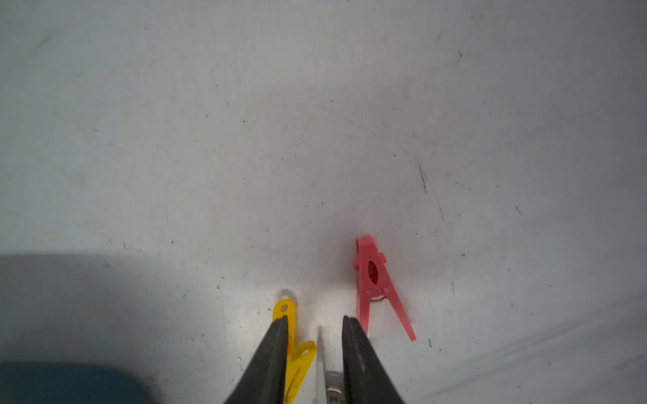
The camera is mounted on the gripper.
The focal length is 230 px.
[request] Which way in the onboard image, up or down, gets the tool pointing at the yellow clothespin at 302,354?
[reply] Down.
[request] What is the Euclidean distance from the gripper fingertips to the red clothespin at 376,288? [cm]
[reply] Roughly 3.5 cm.
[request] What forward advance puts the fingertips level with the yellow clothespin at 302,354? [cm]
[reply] Roughly 0.6 cm.
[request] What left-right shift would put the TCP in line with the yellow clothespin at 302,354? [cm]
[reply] 0.8 cm left.
